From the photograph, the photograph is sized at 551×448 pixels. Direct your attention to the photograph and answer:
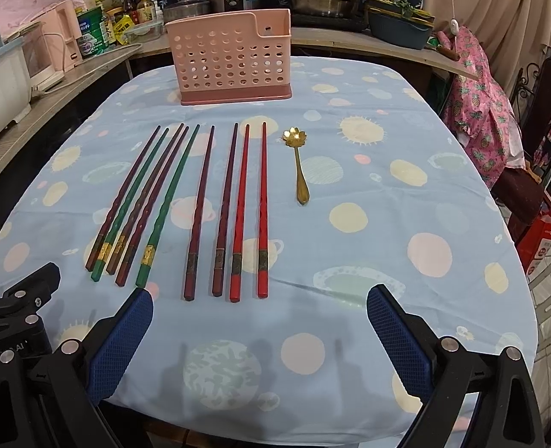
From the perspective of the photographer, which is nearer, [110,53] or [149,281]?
[149,281]

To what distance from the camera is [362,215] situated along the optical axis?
0.781 feet

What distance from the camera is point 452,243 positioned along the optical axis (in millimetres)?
214

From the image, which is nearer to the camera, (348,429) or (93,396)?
(93,396)

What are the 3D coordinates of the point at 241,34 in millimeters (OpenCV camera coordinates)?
(-44, -268, 302)

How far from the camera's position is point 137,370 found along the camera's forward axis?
150mm

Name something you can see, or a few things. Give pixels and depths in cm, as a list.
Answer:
- pink perforated utensil holder (232, 58): 33.2 cm
- gold spoon (299, 165): 28.5 cm

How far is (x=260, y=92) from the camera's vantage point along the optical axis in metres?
0.380

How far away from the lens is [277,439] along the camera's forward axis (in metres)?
0.126

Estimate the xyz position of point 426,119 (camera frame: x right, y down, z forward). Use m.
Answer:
(0.252, -0.170, 0.362)

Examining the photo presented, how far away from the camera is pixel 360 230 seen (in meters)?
0.227

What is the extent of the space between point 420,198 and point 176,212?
250 mm

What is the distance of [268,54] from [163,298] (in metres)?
0.353

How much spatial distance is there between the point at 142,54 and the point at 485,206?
88.6cm

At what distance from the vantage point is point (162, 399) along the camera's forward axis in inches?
5.47

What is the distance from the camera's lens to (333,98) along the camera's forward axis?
0.390 m

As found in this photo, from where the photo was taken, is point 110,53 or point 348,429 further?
point 110,53

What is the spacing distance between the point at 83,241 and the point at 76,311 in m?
0.082
